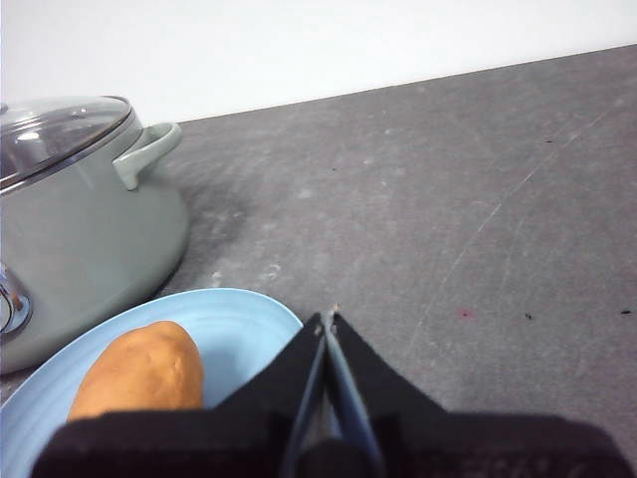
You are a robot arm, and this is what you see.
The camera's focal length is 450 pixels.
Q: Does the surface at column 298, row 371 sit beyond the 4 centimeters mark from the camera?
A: yep
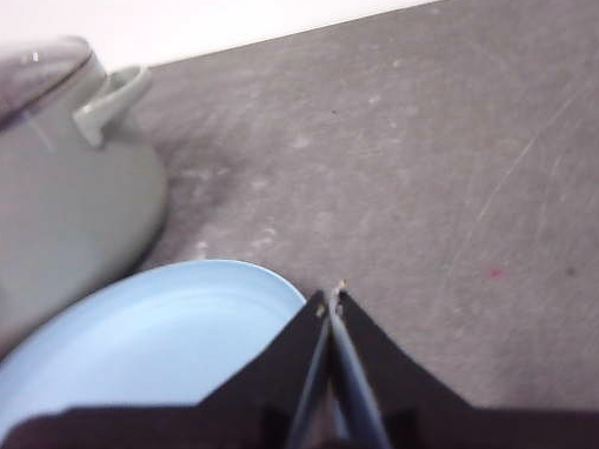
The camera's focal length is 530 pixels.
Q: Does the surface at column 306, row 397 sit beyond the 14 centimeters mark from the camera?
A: nope
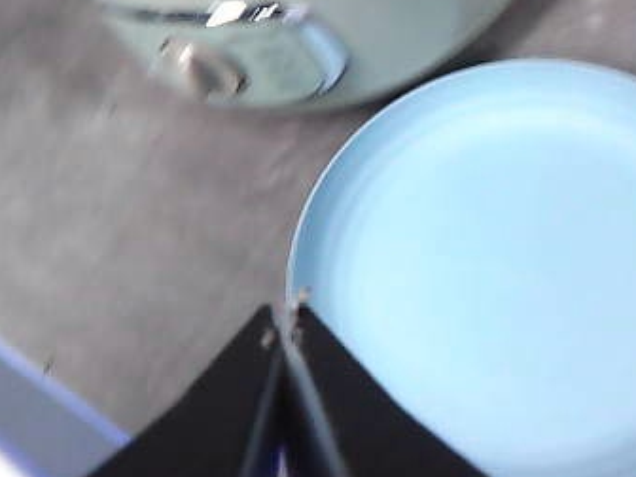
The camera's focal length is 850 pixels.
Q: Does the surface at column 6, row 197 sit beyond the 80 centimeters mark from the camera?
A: nope
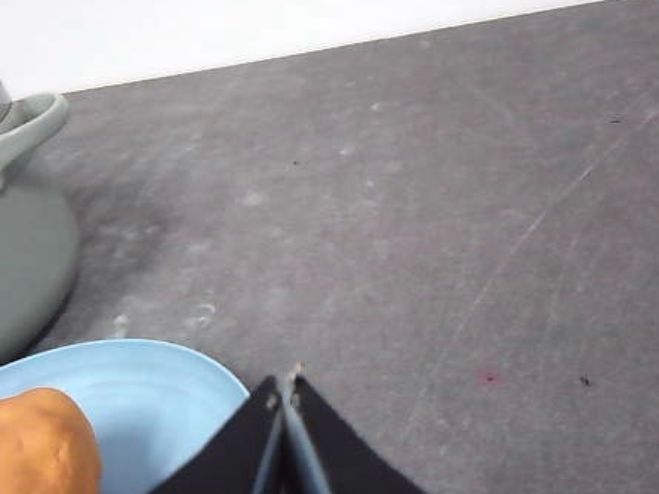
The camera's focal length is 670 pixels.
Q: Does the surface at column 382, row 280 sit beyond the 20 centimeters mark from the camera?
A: yep
